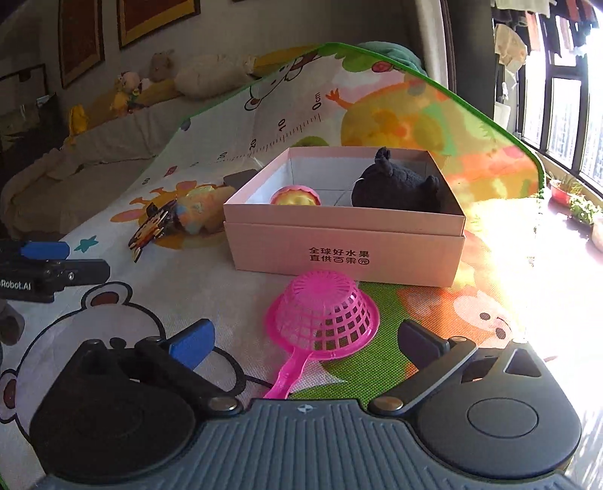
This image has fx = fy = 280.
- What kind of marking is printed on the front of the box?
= Black Chinese characters
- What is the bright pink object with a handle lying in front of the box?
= It is a plastic strainer-like scoop with holes in its bowl.
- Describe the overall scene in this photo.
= A gripper is in the foreground, facing a colourful cartoon mat with an open pink box and a few other items on it. A sofa with toys on it is in the background on the left, and bright sunlight comes through large windows on the right.
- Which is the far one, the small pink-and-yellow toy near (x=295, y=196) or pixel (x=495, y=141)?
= pixel (x=495, y=141)
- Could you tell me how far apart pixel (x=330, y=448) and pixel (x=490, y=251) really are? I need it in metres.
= 0.285
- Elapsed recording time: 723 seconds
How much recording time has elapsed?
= 723 seconds
